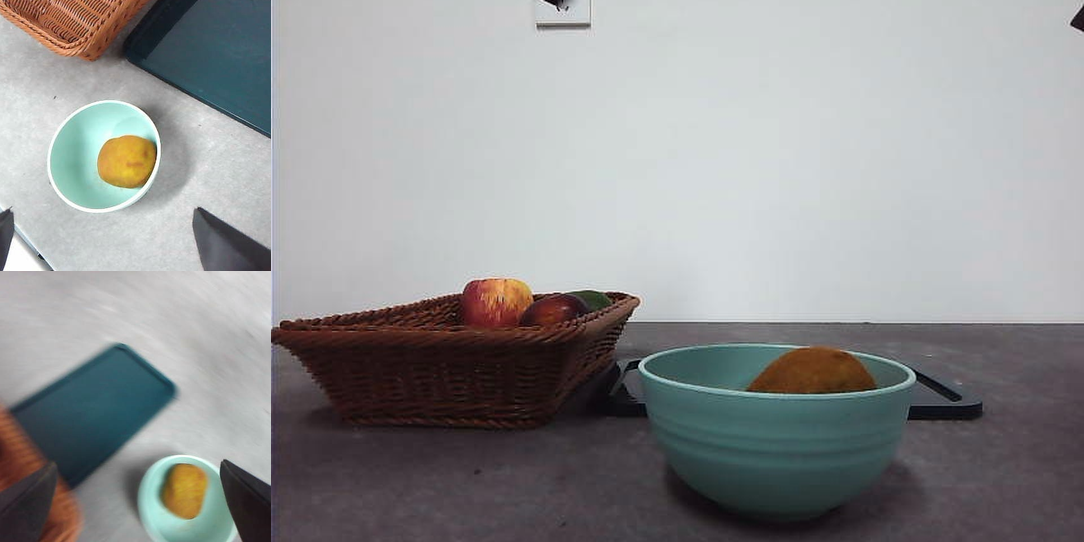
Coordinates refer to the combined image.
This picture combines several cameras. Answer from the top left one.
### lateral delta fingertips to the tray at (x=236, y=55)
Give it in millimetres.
Close to 152 millimetres to the right.

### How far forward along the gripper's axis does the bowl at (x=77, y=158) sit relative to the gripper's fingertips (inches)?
8.7 inches more.

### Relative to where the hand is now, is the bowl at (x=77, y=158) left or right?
My answer: left.

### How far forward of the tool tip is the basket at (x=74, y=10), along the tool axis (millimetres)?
That'd be 395 millimetres.

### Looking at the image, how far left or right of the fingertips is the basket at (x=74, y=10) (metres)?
Around 0.043 metres to the left.

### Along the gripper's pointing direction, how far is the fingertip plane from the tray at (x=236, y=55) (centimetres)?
26.6 centimetres from the fingertips.

